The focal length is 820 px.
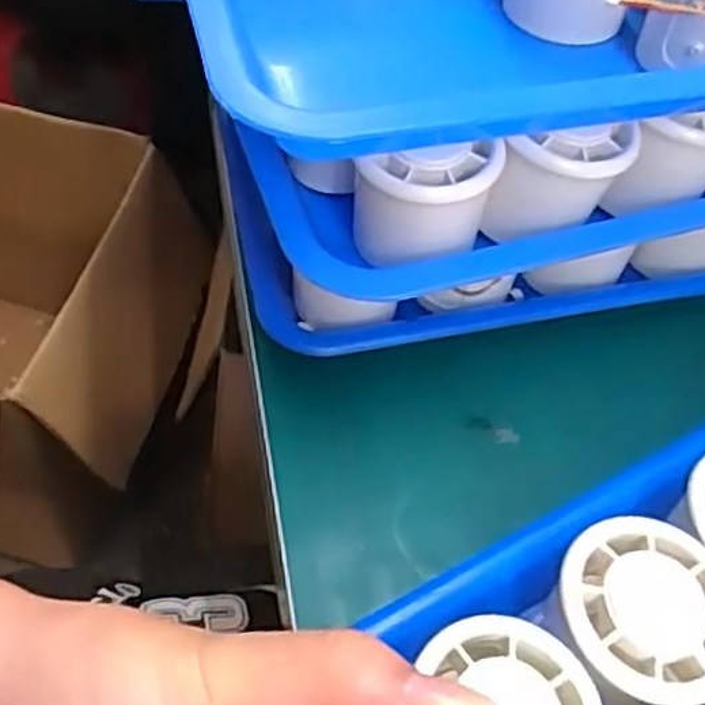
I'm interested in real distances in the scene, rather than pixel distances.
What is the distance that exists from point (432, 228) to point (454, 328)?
70mm

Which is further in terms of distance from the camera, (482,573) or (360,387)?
(360,387)

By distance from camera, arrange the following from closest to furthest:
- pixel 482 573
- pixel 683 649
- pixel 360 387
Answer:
pixel 683 649 → pixel 482 573 → pixel 360 387

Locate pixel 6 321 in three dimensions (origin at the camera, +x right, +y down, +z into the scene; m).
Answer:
(-0.526, -0.050, 1.224)

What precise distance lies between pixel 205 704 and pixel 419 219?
0.628ft

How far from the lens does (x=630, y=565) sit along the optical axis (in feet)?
0.929

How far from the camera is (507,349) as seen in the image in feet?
1.260

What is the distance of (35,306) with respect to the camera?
4.068 ft

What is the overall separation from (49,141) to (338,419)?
2.325ft

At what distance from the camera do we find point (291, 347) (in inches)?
14.19

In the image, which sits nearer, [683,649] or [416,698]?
[416,698]

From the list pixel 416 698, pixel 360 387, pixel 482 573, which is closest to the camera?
pixel 416 698

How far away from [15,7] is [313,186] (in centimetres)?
83.9

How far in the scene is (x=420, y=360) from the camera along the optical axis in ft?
1.215

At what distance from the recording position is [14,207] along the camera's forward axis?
0.998 metres

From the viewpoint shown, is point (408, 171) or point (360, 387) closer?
point (408, 171)

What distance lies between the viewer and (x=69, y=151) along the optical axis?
3.038 ft

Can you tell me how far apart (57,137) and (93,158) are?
45mm

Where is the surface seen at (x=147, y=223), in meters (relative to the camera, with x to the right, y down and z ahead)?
(-0.253, -0.161, 0.987)

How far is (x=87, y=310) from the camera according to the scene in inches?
40.08

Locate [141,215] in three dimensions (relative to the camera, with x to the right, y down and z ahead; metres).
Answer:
(-0.258, -0.170, 0.981)

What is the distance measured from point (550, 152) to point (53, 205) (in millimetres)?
822

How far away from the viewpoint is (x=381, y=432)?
0.366 metres
